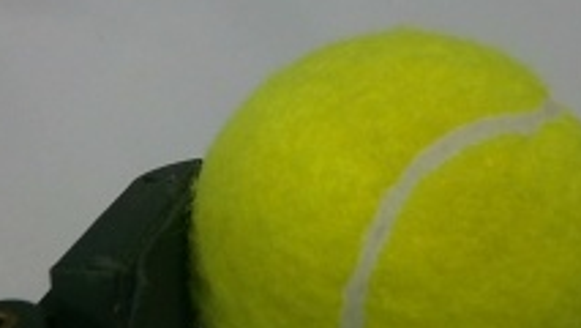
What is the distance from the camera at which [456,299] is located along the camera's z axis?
0.07 metres

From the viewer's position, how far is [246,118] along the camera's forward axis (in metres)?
0.08

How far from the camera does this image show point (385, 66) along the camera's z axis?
0.257 feet

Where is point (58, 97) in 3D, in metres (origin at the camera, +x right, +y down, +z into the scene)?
(-0.093, -0.027, 0.250)

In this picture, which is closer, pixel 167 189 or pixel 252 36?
pixel 167 189

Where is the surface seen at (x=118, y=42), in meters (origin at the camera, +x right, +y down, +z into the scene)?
(-0.073, -0.052, 0.263)

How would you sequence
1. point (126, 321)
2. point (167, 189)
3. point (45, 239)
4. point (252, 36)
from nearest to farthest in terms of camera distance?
point (126, 321), point (167, 189), point (45, 239), point (252, 36)

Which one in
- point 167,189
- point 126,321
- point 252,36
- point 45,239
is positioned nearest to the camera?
point 126,321

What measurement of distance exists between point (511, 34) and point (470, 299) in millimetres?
217

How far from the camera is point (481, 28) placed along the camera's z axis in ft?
0.85

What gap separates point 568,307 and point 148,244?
0.172 ft

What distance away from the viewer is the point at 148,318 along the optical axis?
0.07 metres

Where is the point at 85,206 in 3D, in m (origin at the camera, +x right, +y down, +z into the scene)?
(-0.075, 0.016, 0.226)

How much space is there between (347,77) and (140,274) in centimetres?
3.6

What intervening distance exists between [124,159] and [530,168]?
18.8 centimetres

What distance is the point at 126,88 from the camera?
25.1 cm

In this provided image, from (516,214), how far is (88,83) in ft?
0.71

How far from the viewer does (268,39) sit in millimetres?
260

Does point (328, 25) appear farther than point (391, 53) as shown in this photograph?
Yes

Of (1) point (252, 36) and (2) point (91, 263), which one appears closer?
(2) point (91, 263)

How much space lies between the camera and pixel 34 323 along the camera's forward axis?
0.07 meters

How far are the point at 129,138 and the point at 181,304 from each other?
165mm

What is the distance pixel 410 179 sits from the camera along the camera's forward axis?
69 mm
